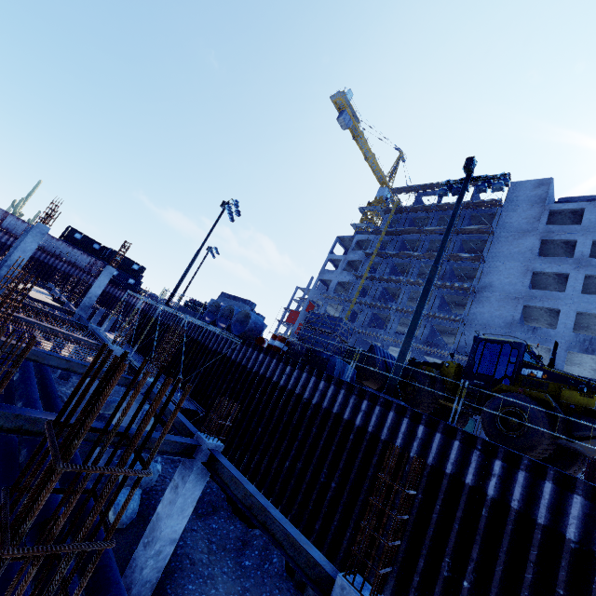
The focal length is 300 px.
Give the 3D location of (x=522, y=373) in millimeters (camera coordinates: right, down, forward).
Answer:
(8302, 2802, 11000)

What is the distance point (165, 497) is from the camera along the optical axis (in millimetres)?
7844

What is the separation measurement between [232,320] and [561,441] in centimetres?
1570

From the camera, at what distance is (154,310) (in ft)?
81.2

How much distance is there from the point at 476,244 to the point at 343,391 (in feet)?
110

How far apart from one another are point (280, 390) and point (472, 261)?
1267 inches

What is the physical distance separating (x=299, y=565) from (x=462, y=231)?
40.4m

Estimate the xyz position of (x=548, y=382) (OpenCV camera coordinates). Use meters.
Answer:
(8.63, 2.90, 10.24)

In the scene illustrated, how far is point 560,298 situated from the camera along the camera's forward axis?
2877 cm

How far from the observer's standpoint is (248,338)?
17.8 m

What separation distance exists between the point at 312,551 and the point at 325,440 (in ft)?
17.8

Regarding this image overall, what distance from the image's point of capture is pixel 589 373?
29.9 meters

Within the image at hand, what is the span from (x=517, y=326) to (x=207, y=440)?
107ft

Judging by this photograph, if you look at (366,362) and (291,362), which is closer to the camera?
(291,362)

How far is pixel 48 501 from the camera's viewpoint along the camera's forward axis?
21.3ft

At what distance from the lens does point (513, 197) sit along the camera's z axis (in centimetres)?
3644

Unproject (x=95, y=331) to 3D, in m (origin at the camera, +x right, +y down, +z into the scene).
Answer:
(-12.12, 2.03, 17.83)

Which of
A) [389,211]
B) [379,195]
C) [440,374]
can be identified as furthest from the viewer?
[379,195]

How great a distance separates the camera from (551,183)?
3462cm

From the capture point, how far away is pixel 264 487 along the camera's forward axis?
36.8 ft

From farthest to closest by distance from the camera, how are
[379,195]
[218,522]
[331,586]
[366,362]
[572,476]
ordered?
1. [379,195]
2. [366,362]
3. [218,522]
4. [572,476]
5. [331,586]

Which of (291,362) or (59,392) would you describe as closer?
(291,362)

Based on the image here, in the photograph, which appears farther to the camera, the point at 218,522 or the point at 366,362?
the point at 366,362
